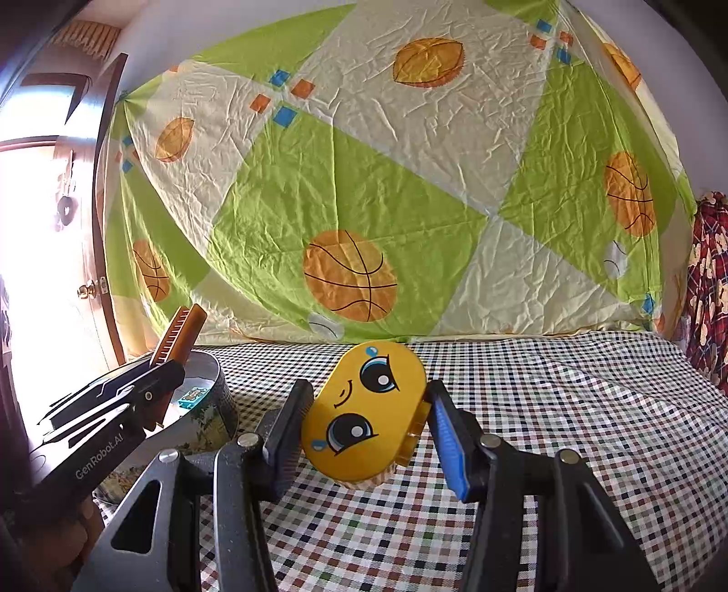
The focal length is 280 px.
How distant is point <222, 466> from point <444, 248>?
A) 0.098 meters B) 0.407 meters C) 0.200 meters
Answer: B) 0.407 meters
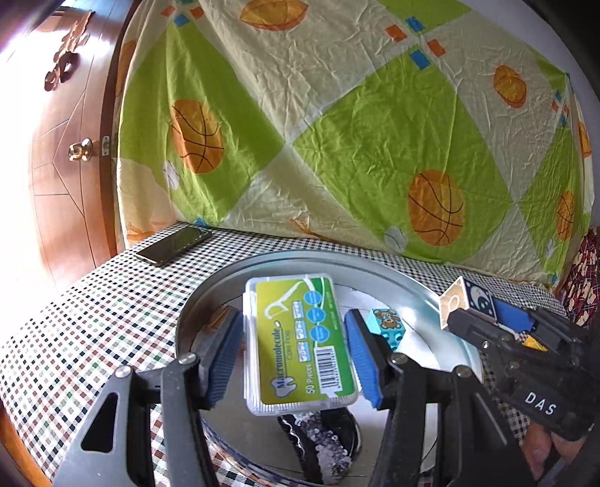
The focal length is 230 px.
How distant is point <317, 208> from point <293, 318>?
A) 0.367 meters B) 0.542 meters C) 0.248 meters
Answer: A) 0.367 meters
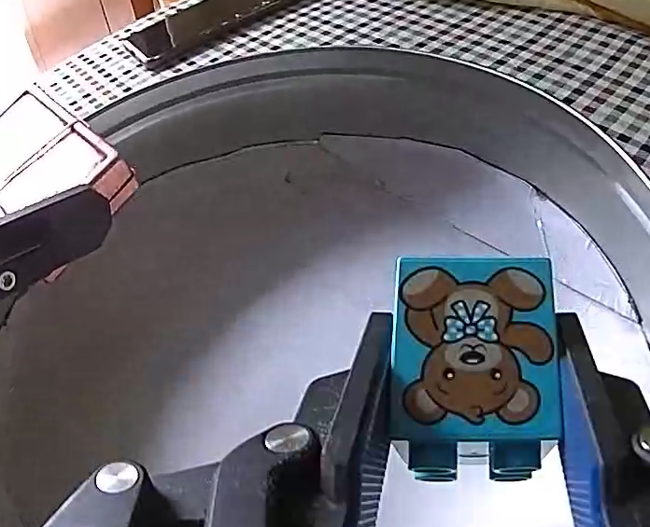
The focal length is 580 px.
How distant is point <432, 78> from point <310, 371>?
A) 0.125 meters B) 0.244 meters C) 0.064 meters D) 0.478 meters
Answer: A) 0.125 meters
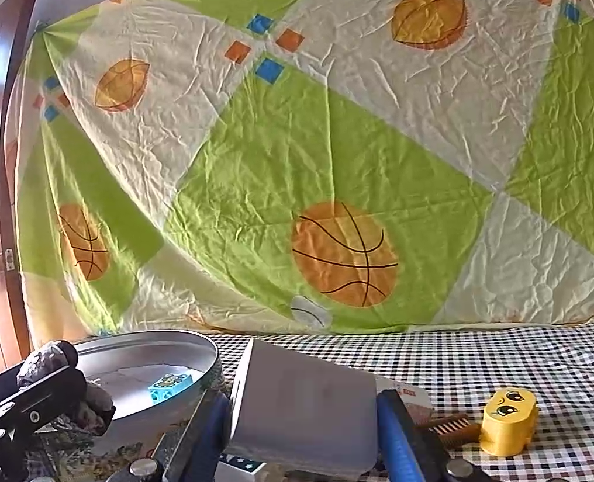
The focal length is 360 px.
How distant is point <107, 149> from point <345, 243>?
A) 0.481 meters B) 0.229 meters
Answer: A) 0.481 meters
